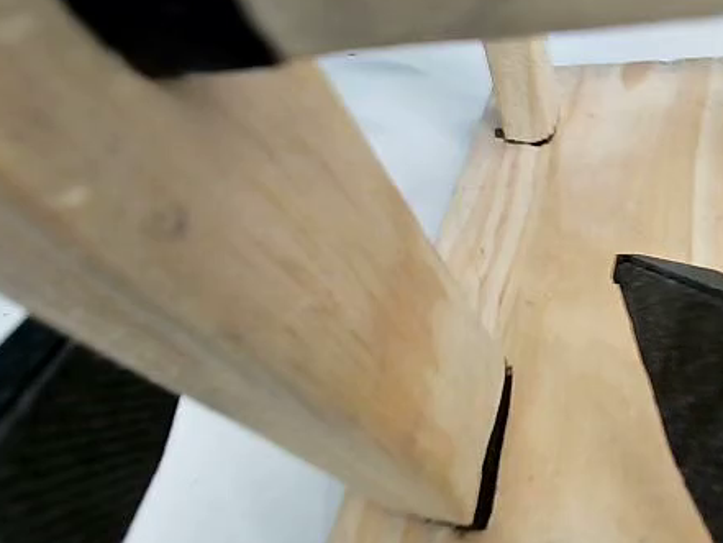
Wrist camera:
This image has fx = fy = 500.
depth reading for the point at (x=691, y=92) ... 18.3 centimeters
viewer distance to the point at (x=582, y=466) ... 10.7 centimeters
the point at (x=372, y=30) camera depth ... 4.5 centimeters
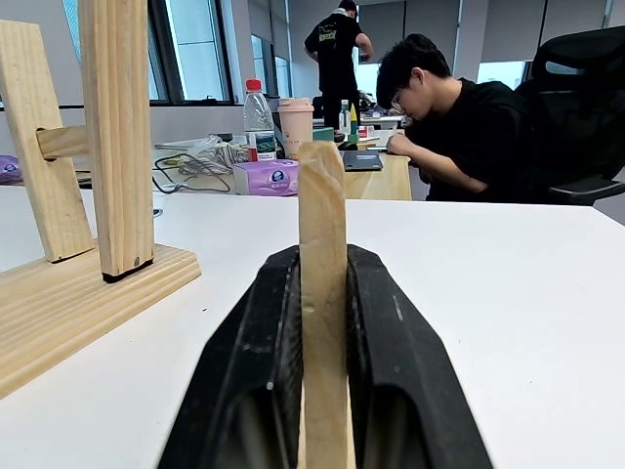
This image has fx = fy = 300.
depth reading for the point at (x=301, y=321) ... 7.8 centimeters
viewer distance to the point at (x=315, y=345) ... 7.9 centimeters
the point at (x=374, y=305) camera depth ... 6.4 centimeters
